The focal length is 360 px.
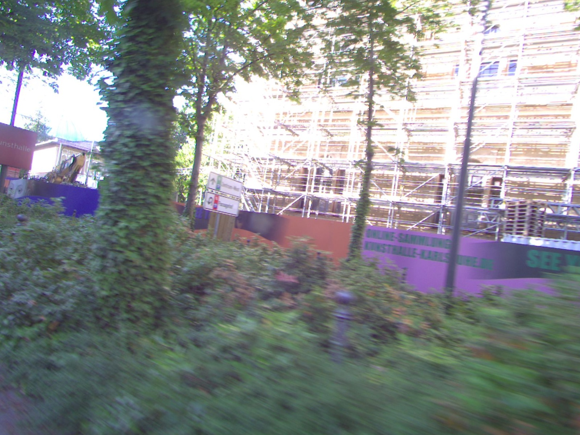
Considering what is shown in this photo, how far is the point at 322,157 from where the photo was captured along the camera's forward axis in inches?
952

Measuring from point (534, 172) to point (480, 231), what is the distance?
354 centimetres

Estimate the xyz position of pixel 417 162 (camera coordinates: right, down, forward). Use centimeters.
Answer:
(741, -308, 2055)

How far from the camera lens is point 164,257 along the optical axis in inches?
138

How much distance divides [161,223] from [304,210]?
17.4m

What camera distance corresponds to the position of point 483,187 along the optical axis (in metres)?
19.2

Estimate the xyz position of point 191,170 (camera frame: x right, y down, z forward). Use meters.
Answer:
(-3.18, -1.45, 11.81)

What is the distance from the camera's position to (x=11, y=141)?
530 inches

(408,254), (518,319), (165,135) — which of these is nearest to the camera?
(165,135)

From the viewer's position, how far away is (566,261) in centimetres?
712

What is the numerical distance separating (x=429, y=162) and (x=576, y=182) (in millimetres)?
6944

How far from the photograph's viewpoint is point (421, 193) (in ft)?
66.4

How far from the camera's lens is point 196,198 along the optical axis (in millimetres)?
12011

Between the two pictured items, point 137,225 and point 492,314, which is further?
point 492,314

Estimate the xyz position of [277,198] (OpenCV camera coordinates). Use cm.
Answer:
(-85, -126, 2494)

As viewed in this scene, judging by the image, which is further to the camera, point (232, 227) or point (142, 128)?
point (232, 227)

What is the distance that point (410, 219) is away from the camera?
2035 cm

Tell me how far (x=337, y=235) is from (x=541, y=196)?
1352 cm

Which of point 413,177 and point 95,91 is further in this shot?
point 413,177

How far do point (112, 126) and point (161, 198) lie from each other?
82cm

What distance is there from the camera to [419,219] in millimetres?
20105

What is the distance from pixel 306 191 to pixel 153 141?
1742 cm

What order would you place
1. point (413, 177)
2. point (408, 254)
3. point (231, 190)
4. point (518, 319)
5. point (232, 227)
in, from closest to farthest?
point (518, 319), point (408, 254), point (231, 190), point (232, 227), point (413, 177)
